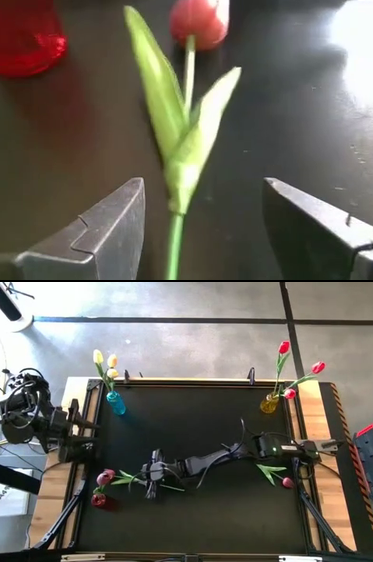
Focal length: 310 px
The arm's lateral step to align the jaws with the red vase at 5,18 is 10.2 cm left.
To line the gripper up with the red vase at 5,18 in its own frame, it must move 5.7 cm up.
